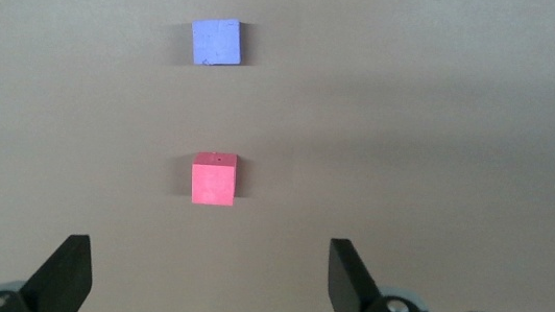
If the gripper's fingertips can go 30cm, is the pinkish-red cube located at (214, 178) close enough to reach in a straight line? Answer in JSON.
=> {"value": false}
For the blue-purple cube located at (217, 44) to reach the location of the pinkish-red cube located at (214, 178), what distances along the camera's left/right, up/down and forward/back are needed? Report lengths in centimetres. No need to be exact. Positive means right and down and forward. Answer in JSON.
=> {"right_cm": -1, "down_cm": 19, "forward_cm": 3}
